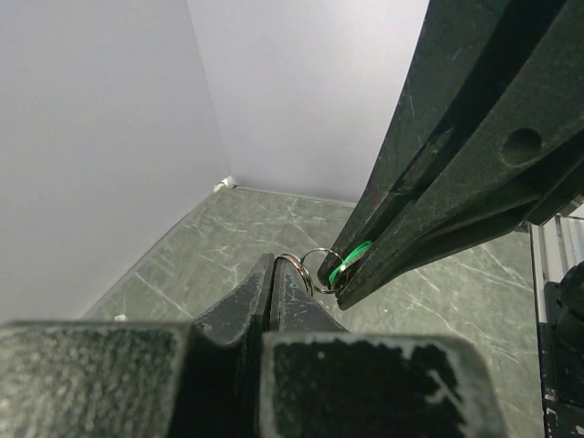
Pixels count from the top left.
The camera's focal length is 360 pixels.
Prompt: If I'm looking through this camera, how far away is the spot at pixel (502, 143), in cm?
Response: About 8.8cm

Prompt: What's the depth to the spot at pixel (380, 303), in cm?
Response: About 58.5cm

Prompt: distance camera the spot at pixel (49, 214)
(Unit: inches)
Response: About 22.8in

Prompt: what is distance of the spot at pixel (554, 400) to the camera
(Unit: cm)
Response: About 43.5cm

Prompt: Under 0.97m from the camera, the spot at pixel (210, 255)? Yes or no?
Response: Yes

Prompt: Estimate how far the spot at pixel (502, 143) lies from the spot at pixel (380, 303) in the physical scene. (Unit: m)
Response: About 0.530m

